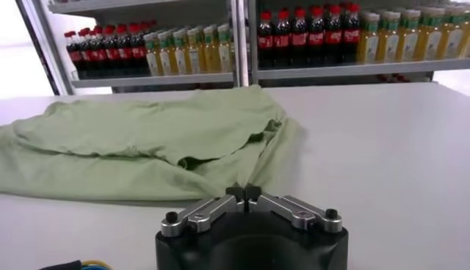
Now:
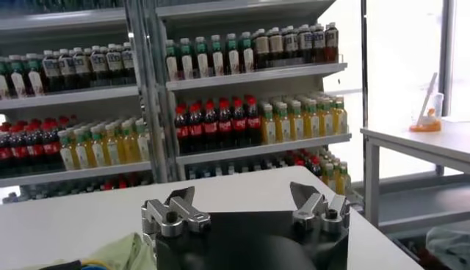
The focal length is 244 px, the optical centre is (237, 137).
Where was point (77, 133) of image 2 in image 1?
[161, 38]
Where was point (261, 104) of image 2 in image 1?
[364, 14]
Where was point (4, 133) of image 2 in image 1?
[99, 35]
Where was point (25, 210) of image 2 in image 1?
[133, 100]
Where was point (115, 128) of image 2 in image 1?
[196, 34]
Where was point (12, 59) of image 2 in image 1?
out of view
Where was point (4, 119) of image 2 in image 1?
[95, 23]
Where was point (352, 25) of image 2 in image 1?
out of view
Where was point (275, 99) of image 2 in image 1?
[380, 9]
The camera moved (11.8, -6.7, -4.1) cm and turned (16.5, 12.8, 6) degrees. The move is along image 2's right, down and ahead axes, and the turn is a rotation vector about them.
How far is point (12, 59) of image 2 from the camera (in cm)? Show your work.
Match in image 1: out of view, so can't triangulate
Depth by eye ≈ 109.7 cm
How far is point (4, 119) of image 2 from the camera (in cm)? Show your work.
Match in image 1: (95, 23)
Lens distortion: small
Without the rotation = (95, 23) rotated by (-16.5, -12.8, -6) degrees = (18, 107)
Parallax in x = 18 − 4 = 14 px
Pixels from centre = 18 − 237 = -219 px
Depth = (focal length × move right − pixels from centre × move ahead) ÷ parallax = (244 × 11.8 − (-219) × (-4.1)) ÷ 14 = (2879.2 − 897.9) ÷ 14 = 1981.3 ÷ 14 = 141.5 cm
